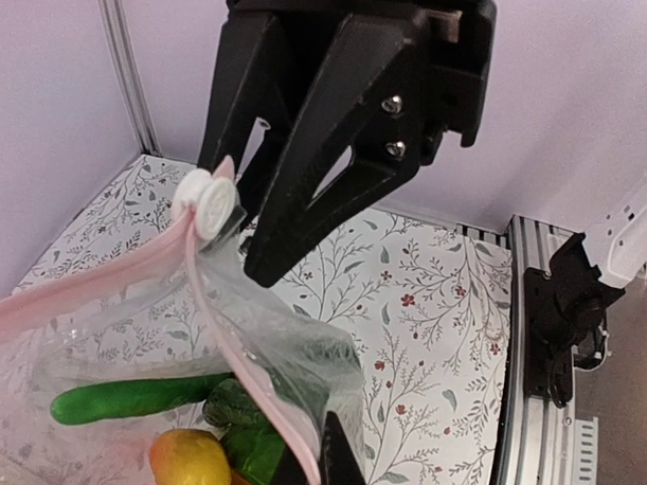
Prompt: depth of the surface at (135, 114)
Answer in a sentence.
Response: Seen from the camera, the surface at (135, 114) lies at a depth of 24.7 in.

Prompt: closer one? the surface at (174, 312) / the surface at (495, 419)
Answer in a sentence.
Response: Comparing how far the surface at (174, 312) and the surface at (495, 419) are from the camera, the nearer is the surface at (495, 419).

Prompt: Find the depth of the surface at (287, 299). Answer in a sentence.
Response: The surface at (287, 299) has a depth from the camera of 17.5 in.

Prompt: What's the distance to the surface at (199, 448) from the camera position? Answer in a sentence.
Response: The depth of the surface at (199, 448) is 7.6 in.

